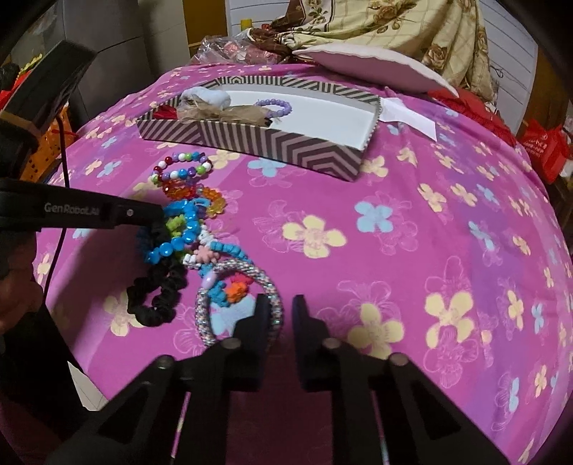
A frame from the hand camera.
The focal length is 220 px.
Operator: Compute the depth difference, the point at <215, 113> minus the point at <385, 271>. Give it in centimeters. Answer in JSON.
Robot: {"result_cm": 6.9}
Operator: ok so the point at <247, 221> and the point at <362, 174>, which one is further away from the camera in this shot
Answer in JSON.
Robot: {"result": "point at <362, 174>"}
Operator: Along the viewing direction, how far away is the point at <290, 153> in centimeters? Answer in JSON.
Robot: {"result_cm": 19.9}
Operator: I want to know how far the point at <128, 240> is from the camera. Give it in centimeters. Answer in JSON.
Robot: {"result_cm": 16.5}
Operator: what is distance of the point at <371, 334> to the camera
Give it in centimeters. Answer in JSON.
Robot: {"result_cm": 11.8}
